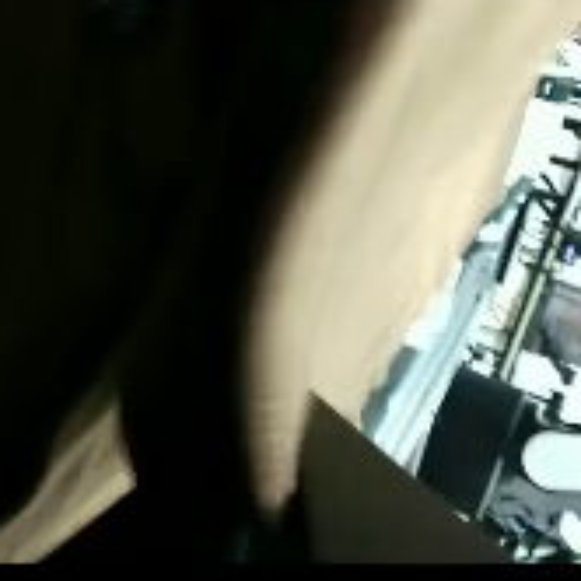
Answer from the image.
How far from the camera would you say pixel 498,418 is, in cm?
78.1 cm

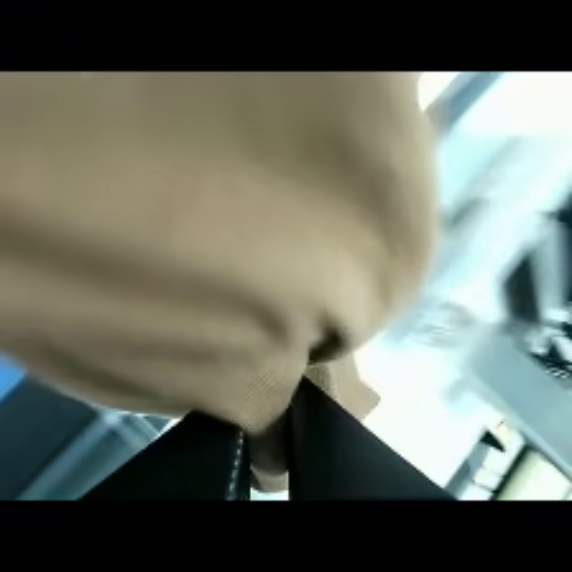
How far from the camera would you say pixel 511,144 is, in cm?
40.5 cm

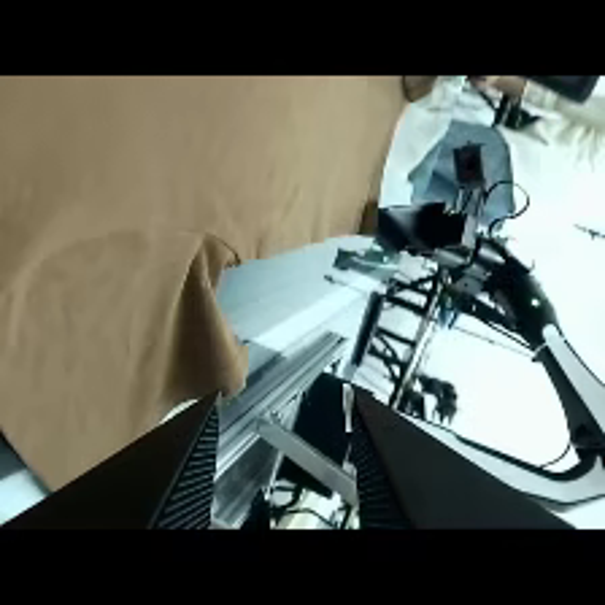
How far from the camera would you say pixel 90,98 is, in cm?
24.1 cm

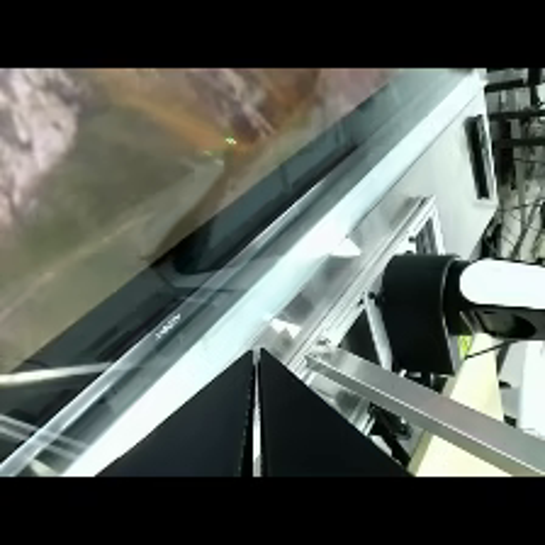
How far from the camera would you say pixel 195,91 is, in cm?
44.6 cm

